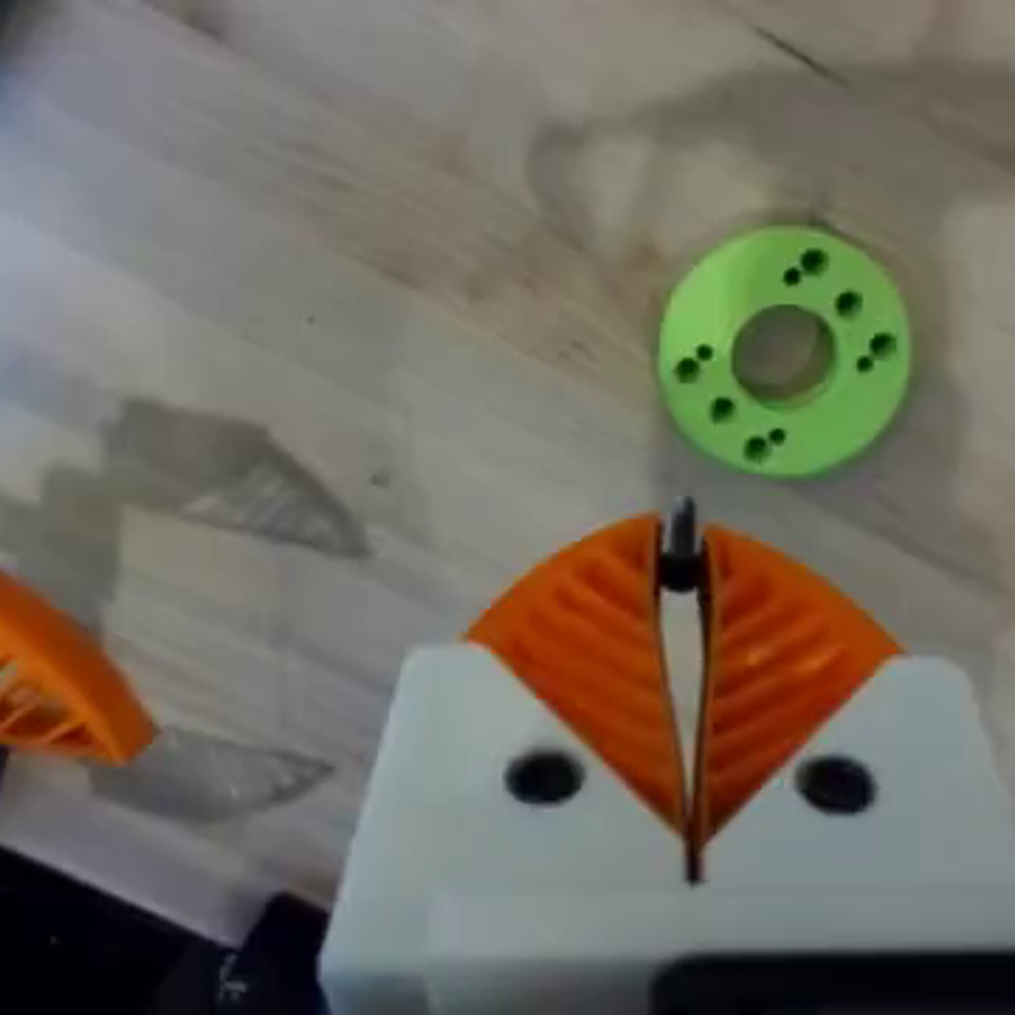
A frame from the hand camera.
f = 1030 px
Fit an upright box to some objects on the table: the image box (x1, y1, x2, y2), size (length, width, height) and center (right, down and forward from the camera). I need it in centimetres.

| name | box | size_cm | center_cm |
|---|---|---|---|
| lime green round disc | [657, 226, 911, 476] | [8.6, 8.4, 2.1] | [9.7, -5.6, 35.6] |

